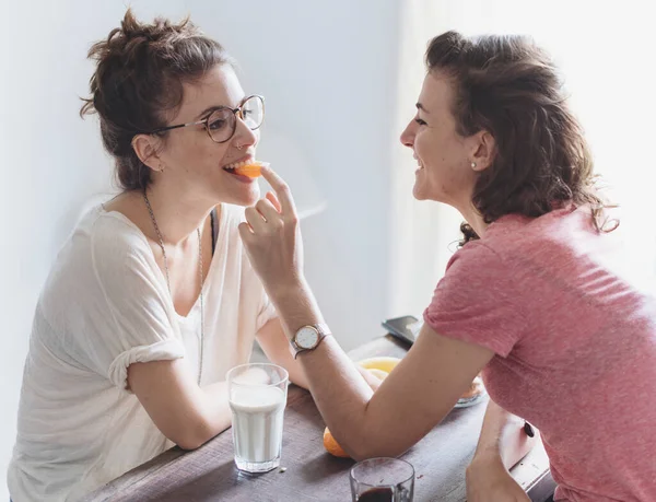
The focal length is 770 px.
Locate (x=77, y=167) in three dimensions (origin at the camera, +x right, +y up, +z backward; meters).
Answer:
(-0.80, 0.27, -2.45)

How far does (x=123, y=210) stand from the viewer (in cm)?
145

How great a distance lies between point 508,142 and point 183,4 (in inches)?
79.2

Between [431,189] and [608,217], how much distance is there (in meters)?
0.27

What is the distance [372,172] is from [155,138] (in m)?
1.11

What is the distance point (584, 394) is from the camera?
101 cm

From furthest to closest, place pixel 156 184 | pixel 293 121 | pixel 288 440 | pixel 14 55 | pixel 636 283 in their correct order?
pixel 293 121 → pixel 14 55 → pixel 156 184 → pixel 288 440 → pixel 636 283

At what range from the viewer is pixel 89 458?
4.72 ft

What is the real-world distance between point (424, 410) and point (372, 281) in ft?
4.94

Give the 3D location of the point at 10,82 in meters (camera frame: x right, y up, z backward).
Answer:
(-0.91, 0.48, -2.19)

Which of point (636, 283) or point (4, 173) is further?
point (4, 173)

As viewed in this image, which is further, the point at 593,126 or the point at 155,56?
the point at 593,126

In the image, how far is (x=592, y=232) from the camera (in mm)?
1093

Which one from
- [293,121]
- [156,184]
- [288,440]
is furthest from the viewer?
[293,121]

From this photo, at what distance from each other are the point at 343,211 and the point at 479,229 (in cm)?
136

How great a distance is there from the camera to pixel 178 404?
1.24 meters

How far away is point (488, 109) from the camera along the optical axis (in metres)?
1.13

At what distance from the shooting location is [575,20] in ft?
6.07

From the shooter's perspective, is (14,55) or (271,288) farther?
(14,55)

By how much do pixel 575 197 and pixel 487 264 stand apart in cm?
23

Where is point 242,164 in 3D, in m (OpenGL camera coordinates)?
(-0.17, 0.17, -1.48)

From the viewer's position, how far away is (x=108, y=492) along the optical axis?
3.63ft

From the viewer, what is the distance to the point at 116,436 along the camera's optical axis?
1.41 m
